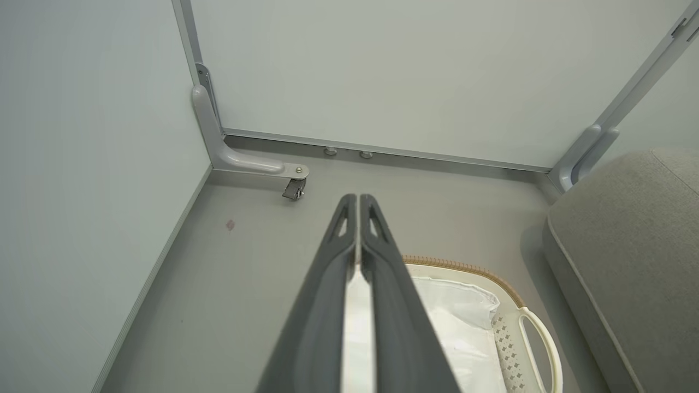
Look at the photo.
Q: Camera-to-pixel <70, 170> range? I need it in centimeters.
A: Approx. 24.3 centimeters.
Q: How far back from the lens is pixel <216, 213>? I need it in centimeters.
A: Approx. 58.4 centimeters.
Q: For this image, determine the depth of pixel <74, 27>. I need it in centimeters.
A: Approx. 22.3 centimeters.
